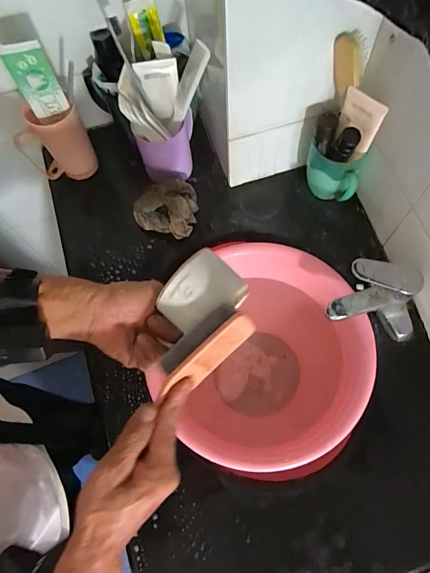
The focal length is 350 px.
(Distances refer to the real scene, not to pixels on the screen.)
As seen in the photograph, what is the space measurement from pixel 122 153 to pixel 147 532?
626 mm

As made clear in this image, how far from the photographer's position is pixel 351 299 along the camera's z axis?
491 millimetres

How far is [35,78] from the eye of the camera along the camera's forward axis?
1.770ft

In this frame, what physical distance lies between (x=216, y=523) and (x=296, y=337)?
1.178 feet

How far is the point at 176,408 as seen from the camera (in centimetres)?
30.5

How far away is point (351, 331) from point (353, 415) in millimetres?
129

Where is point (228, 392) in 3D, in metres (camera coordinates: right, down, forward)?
(0.024, 0.184, 0.571)

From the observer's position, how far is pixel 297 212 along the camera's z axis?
2.037ft

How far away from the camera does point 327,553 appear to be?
39.8 centimetres

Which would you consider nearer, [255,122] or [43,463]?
[43,463]

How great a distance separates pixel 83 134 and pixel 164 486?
0.566 meters

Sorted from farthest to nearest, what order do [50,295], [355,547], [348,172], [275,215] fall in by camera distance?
[275,215], [348,172], [355,547], [50,295]

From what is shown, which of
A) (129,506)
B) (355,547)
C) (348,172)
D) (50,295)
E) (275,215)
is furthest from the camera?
(275,215)

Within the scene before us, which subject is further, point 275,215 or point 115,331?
point 275,215

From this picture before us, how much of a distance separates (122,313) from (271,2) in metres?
0.363

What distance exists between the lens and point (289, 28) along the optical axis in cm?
44.5

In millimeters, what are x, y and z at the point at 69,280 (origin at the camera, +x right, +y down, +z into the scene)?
(-147, -2, 365)

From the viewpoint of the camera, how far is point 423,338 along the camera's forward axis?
1.670 feet

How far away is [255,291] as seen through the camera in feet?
2.259

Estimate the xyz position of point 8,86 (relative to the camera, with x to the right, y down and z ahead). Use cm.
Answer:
(-32.2, -30.3, 61.4)

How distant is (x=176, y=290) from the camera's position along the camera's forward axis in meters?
0.346

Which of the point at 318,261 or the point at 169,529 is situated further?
the point at 318,261

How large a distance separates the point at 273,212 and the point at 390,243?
19.9 cm
